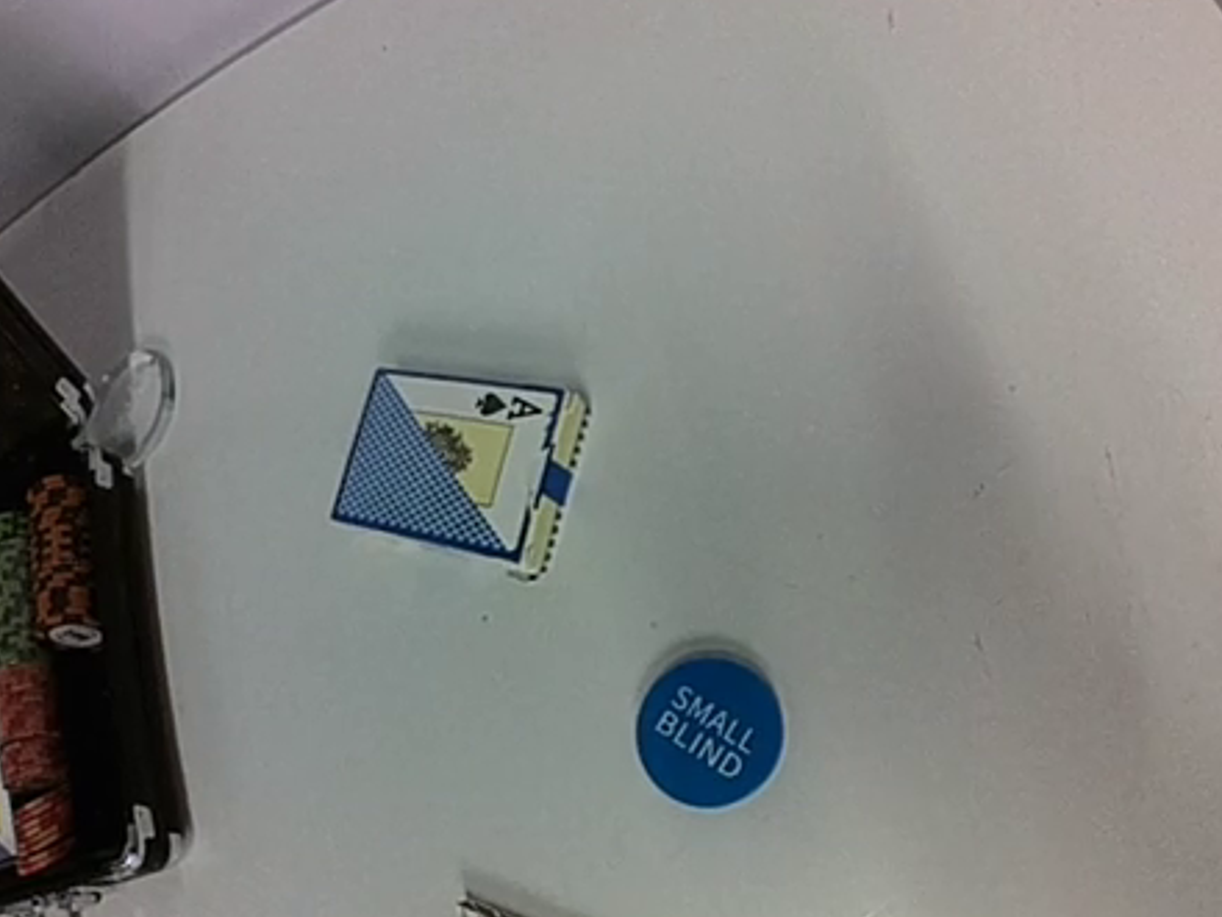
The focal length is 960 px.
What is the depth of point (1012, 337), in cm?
31.0
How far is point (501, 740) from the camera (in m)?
0.343
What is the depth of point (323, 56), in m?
0.478
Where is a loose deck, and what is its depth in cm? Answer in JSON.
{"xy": [462, 468], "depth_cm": 35.0}
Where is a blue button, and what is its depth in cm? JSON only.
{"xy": [709, 729], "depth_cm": 31.3}
